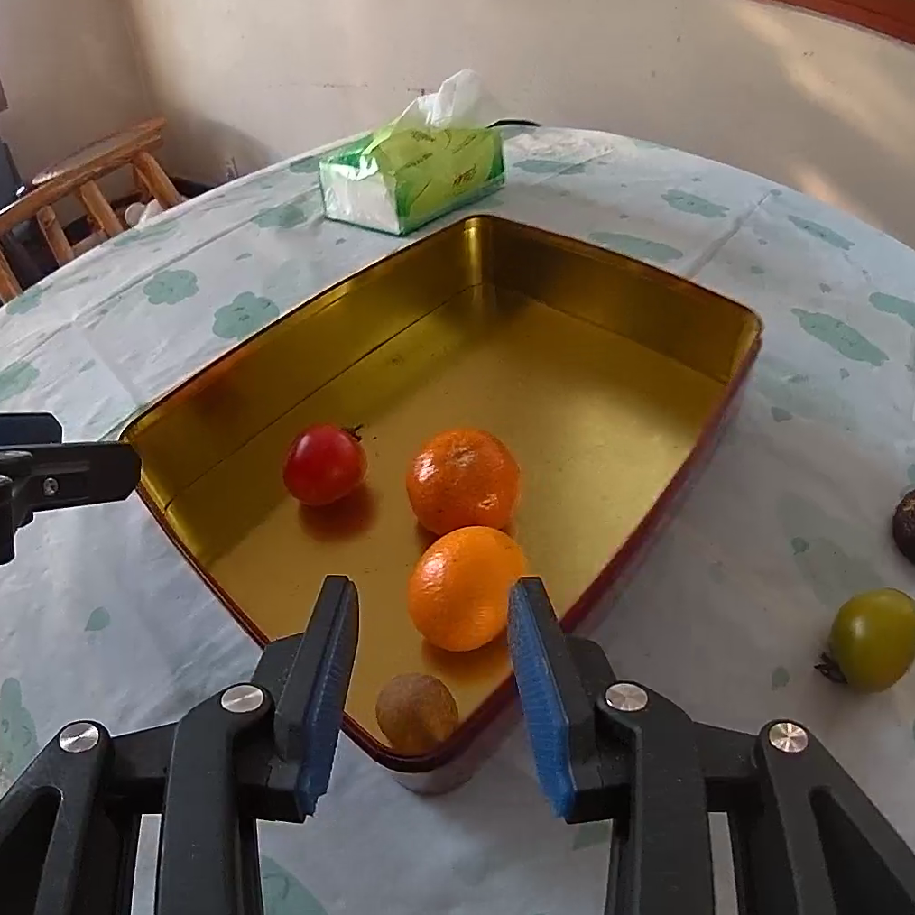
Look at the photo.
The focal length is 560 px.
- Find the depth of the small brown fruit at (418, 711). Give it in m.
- About 0.131 metres.
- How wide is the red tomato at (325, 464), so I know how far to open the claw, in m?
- About 0.034 metres.
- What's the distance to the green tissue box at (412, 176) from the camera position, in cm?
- About 37.3 centimetres.
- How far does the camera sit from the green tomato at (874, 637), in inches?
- About 5.2 inches.
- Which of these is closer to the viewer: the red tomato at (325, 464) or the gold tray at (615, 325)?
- The red tomato.
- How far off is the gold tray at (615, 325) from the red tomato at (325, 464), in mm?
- About 174 millimetres.
